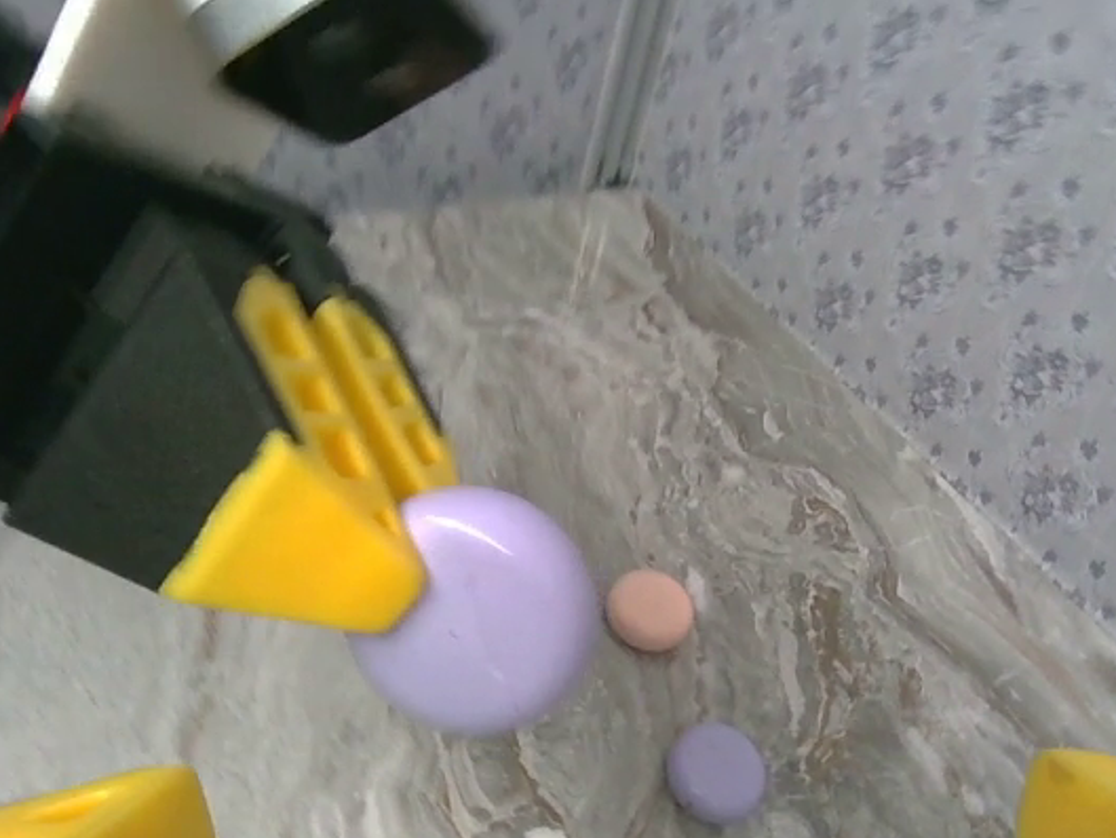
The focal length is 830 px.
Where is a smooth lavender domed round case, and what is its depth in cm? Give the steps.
Location: (492, 644)
Opposite edges: (439, 726), (529, 503)
Apparent size = sqrt((529 - 439)^2 + (726 - 503)^2) = 240 px
True size: about 4.6 cm
Depth = focal length * true size / apparent size = 830 * 4.6 / 240 = 15.9 cm
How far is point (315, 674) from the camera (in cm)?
40.5
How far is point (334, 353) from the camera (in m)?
0.164
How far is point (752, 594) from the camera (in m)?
0.506
